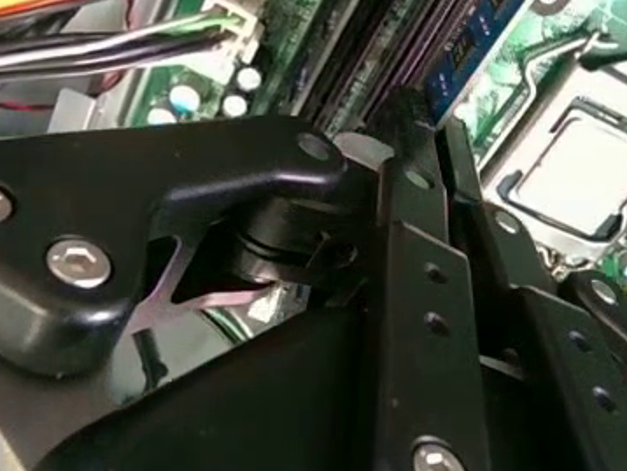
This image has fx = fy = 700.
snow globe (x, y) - Not visible
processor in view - Yes
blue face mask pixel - Not in frame
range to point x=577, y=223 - 19.9 centimeters
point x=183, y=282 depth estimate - 11.5 centimeters
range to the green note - No green note in view
